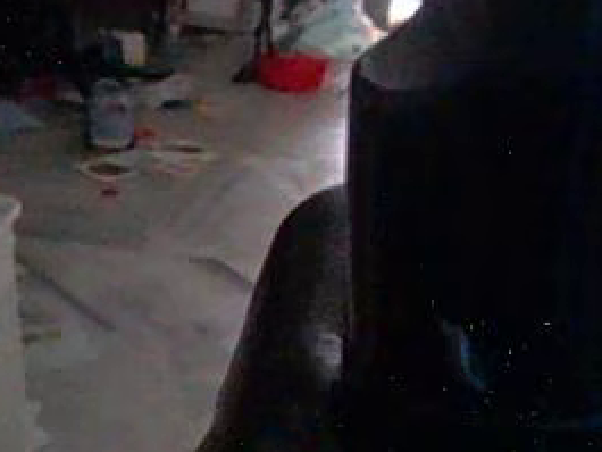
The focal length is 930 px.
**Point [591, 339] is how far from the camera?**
57 mm.

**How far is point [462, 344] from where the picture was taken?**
59 mm.

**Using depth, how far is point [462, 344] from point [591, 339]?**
8 mm.

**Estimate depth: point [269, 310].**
79 mm.

